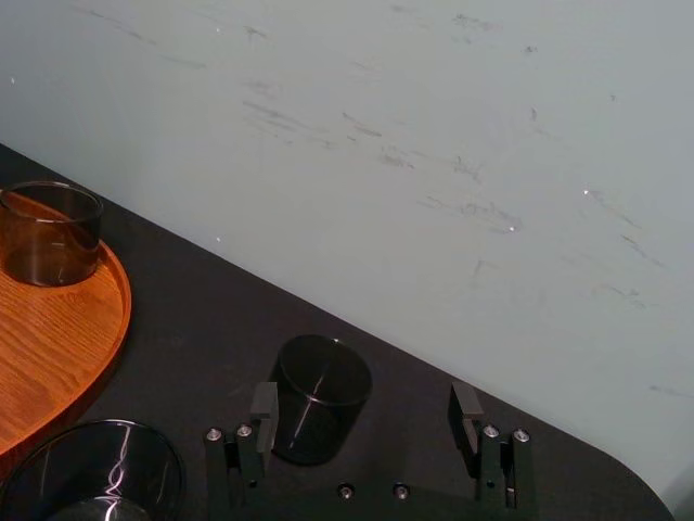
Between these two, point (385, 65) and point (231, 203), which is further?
point (231, 203)

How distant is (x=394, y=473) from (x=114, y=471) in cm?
18.0

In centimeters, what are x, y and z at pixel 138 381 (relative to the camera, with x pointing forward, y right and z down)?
(28.9, -14.4, 7.8)

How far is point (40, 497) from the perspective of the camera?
0.193 m

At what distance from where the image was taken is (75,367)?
0.276 meters

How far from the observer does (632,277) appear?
1.213 ft

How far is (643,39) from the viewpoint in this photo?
0.313 meters

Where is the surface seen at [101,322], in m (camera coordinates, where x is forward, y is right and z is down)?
(0.318, -0.186, 0.042)

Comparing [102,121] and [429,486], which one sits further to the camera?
[102,121]

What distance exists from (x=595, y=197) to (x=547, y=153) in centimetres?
5.5

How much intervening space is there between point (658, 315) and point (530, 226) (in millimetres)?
138

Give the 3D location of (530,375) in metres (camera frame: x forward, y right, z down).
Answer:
(0.425, 0.181, 0.108)

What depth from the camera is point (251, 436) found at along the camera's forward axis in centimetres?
14.8

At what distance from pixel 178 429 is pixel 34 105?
17.54 inches

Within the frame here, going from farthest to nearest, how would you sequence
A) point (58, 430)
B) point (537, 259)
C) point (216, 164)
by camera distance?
point (216, 164) → point (537, 259) → point (58, 430)

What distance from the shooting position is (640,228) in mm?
355

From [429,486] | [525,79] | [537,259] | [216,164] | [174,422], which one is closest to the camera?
[174,422]

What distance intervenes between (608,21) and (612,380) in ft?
1.019

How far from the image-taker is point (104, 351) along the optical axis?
29.7cm

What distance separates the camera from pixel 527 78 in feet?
1.118

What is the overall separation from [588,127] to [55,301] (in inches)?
17.21

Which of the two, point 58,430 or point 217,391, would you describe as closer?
point 58,430

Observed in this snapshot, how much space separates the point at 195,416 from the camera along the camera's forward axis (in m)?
0.282
